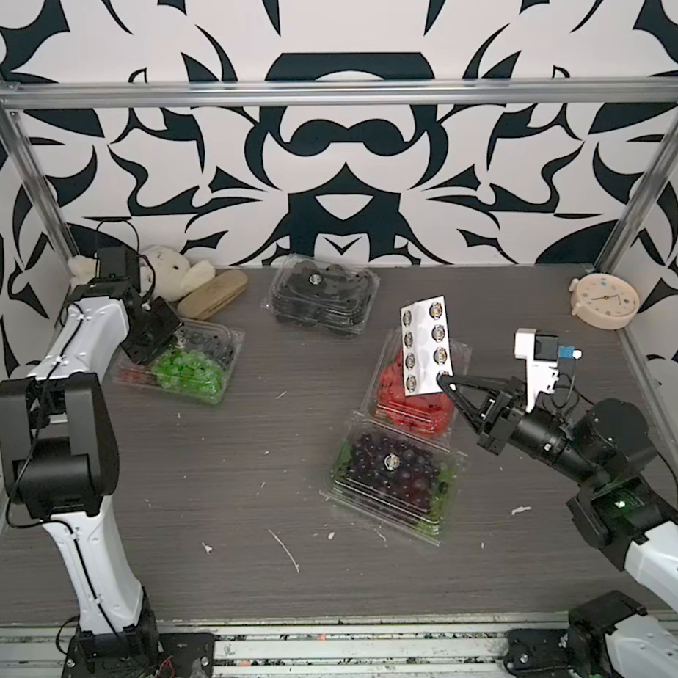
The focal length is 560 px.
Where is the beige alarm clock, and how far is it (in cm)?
(599, 301), 113.9 cm
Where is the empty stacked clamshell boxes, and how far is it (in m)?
(308, 287), 1.090 m
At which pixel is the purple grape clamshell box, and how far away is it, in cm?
(408, 483), 84.2 cm
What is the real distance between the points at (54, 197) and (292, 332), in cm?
55.2
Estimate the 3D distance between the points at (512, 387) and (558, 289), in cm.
62.8
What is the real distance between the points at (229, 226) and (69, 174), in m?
0.32
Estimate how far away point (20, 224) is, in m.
1.06
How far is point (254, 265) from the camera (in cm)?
125.7
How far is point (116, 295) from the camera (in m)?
0.70
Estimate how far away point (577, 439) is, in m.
0.59
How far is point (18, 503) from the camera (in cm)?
53.3
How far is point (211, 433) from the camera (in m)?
0.98
